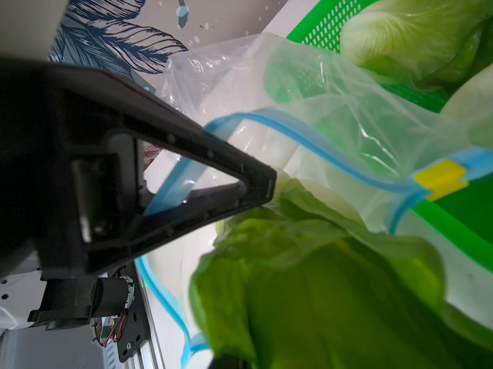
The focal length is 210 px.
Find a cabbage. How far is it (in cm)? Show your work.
Location: (411, 40)
Endpoints: (340, 43), (479, 43)
Apparent size = 479 - 340 = 139 px
Real size ≈ 16.1 cm
Depth = focal length * real size / apparent size = 210 * 16.1 / 139 = 24.3 cm
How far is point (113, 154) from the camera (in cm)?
6.8
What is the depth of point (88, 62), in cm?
43.8
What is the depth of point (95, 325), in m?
0.42
